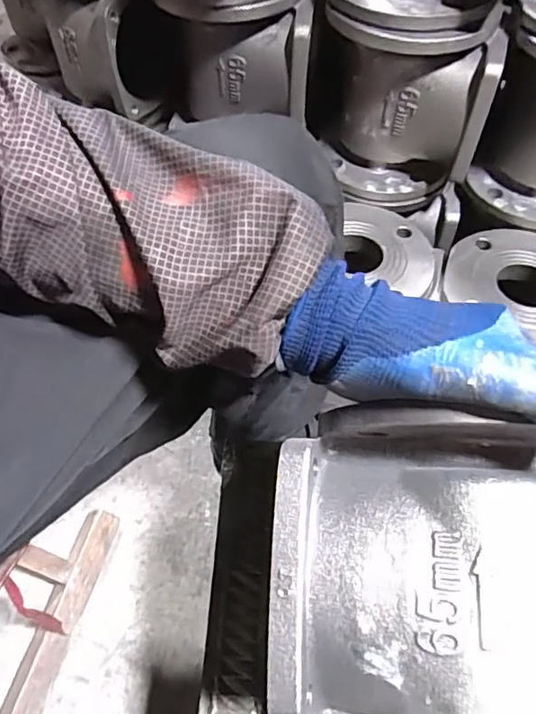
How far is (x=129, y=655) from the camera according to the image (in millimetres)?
589

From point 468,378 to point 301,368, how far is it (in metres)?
0.08

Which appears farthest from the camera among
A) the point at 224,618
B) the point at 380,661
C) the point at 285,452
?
the point at 224,618

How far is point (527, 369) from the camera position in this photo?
0.24m

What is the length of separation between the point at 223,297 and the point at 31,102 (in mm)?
127

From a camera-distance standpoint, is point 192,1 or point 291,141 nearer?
point 291,141

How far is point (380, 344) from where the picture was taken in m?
0.26

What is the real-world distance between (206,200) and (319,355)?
9.1 centimetres

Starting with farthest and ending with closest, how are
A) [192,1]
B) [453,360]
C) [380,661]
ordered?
1. [192,1]
2. [380,661]
3. [453,360]

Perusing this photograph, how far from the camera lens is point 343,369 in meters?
0.27

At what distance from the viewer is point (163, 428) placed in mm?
407

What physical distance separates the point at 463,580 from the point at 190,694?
1.359 ft

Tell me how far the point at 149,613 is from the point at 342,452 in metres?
0.39

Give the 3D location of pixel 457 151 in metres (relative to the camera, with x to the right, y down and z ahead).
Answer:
(0.213, -0.233, 0.643)

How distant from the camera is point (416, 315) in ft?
0.86

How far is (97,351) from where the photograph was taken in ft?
1.04

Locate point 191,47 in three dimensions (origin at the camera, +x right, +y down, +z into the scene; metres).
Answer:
(-0.088, -0.351, 0.630)

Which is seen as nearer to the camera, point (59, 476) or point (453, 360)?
point (453, 360)

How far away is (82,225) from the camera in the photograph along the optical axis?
0.26 m

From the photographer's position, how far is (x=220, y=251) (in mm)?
257

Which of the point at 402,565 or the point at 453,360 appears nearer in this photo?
the point at 453,360

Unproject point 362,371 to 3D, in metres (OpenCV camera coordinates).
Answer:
(0.043, 0.007, 0.264)

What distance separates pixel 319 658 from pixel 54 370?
0.21 meters
